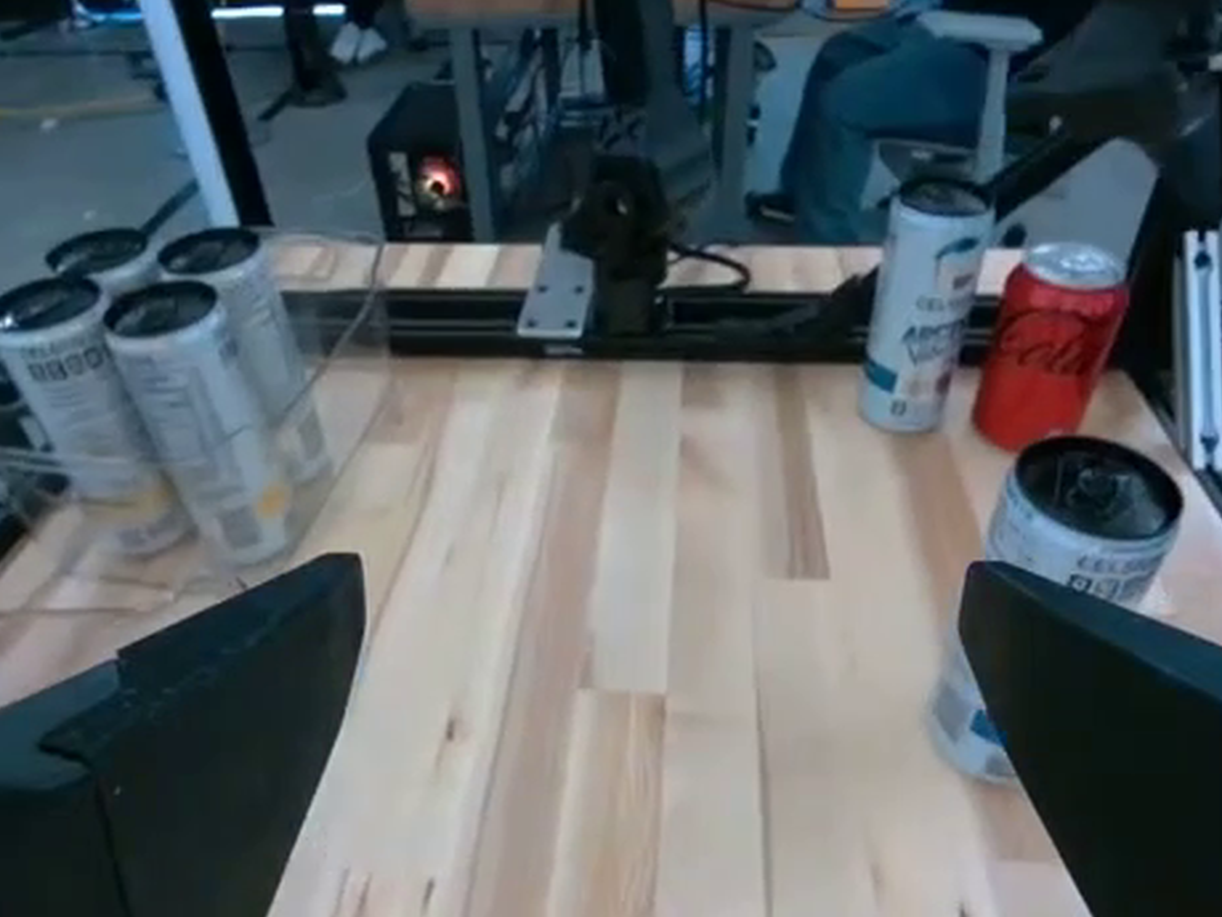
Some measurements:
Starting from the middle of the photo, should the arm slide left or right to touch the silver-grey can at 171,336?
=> left
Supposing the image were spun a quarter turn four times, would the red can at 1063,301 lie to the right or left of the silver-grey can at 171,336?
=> right
